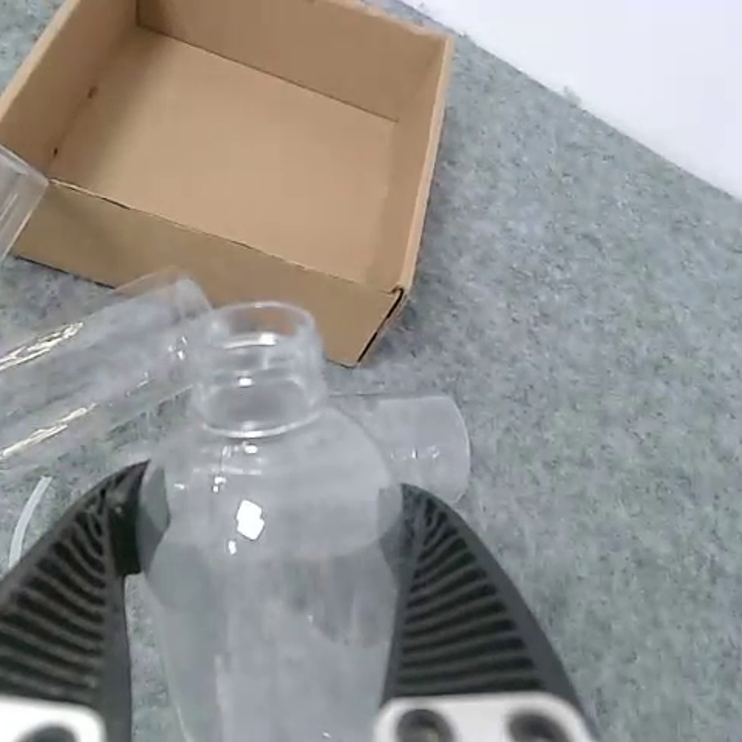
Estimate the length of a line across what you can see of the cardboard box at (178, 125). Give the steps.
True size ~ 15.5 cm
Opposite edges: (19, 72), (425, 207)
Size in the image = sqrt((425 - 19)**2 + (207 - 72)**2) = 428 px
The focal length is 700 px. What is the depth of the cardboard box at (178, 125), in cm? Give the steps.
Depth = focal length * true size / size in the image = 700 * 15.5 / 428 = 25.4 cm
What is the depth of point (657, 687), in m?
0.252
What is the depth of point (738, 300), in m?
0.369
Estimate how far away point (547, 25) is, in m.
0.398
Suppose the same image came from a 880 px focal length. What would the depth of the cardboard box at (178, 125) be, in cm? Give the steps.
Depth = focal length * true size / size in the image = 880 * 15.5 / 428 = 31.9 cm
